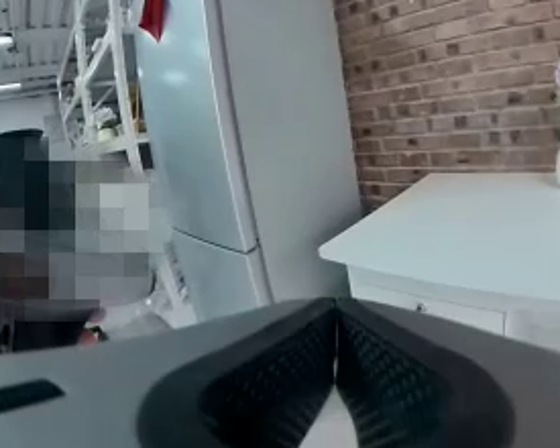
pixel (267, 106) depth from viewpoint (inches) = 31.3
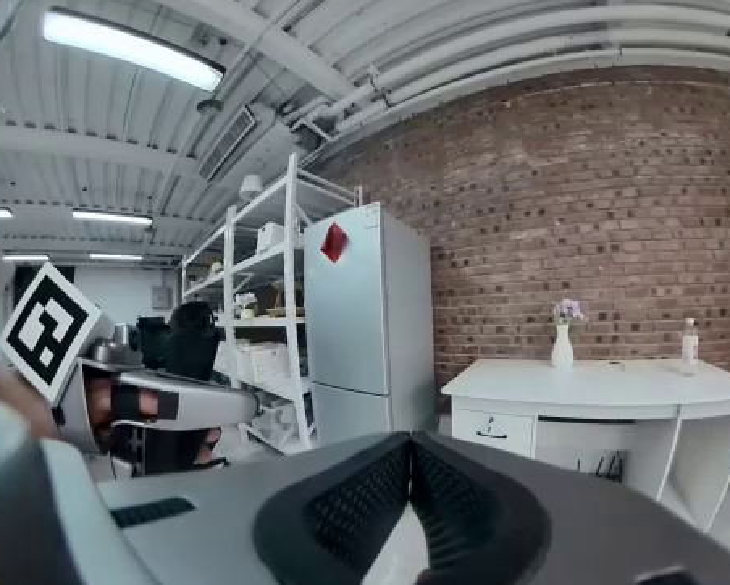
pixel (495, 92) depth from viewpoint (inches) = 50.0
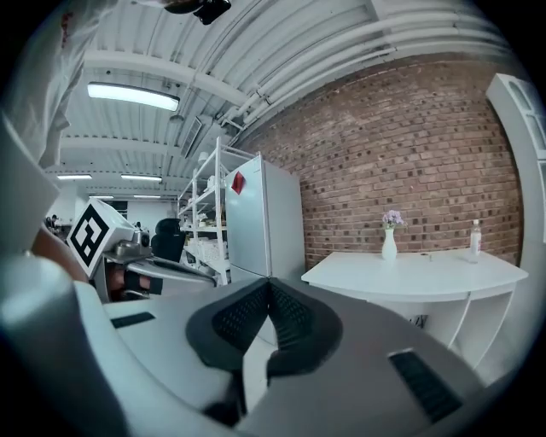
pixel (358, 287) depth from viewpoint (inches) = 18.2
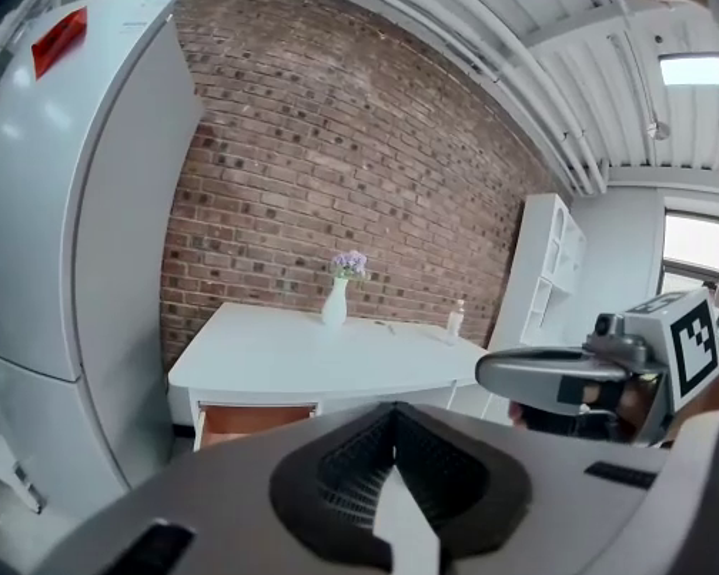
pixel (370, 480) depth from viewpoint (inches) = 3.1
